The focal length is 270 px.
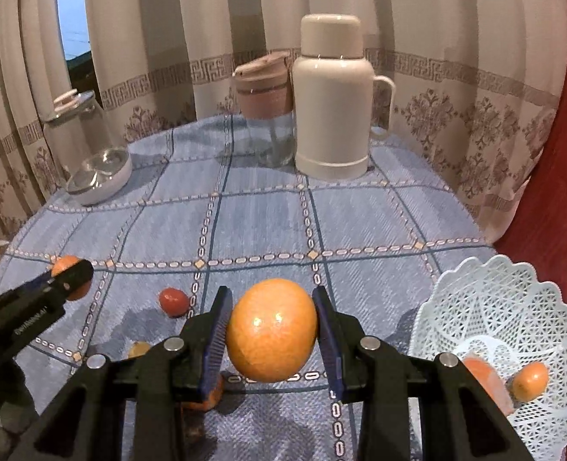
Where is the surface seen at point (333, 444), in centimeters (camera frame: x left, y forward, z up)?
(-3.9, 14.5, -15.5)

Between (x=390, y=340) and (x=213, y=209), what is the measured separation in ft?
0.877

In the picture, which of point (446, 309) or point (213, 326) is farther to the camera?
point (446, 309)

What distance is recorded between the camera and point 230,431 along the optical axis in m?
0.157

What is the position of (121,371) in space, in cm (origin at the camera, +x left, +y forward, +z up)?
(4.9, 6.2, -4.4)

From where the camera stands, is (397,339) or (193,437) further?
(397,339)

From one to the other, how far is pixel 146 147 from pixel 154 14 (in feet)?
1.024

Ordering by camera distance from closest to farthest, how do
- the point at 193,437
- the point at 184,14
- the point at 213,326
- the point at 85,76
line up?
the point at 213,326 → the point at 193,437 → the point at 184,14 → the point at 85,76

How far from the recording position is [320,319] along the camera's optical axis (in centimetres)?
10.2

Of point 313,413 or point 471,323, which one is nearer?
point 313,413

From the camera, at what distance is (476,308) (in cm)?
19.8

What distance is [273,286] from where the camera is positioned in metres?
0.107

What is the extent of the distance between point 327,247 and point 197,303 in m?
0.149

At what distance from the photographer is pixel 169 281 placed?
26.8 centimetres

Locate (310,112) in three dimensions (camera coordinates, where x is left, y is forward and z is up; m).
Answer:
(-0.039, 0.341, 0.163)

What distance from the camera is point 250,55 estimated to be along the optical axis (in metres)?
0.472

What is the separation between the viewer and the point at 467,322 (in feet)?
0.644

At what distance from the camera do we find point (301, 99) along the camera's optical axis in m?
0.339

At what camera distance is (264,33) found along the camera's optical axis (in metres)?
0.409

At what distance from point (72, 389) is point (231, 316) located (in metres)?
0.070

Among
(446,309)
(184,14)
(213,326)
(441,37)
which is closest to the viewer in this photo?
(213,326)

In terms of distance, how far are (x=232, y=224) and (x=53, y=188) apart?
1.871ft

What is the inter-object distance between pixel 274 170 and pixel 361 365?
38.1 centimetres
